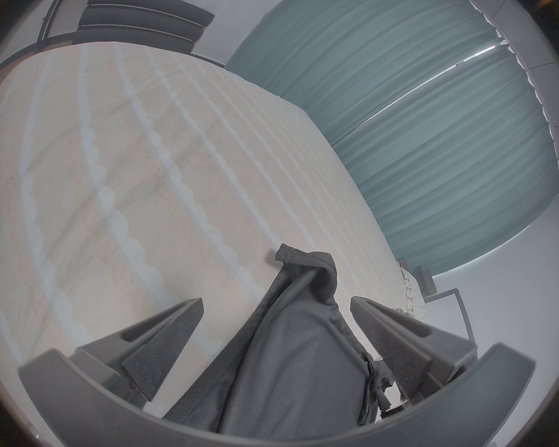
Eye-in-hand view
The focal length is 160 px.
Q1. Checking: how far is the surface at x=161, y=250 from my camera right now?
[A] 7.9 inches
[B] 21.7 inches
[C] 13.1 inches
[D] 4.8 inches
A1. [D] 4.8 inches

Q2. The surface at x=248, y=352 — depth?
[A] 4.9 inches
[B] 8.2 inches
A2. [A] 4.9 inches

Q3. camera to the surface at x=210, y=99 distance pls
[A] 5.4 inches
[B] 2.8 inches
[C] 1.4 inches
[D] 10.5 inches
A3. [D] 10.5 inches

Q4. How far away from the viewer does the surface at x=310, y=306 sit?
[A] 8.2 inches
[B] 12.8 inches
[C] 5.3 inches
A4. [A] 8.2 inches

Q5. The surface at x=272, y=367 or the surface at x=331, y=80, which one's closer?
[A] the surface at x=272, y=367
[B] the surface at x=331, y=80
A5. [A] the surface at x=272, y=367

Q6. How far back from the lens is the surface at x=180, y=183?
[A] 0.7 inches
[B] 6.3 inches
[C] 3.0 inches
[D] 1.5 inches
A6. [B] 6.3 inches

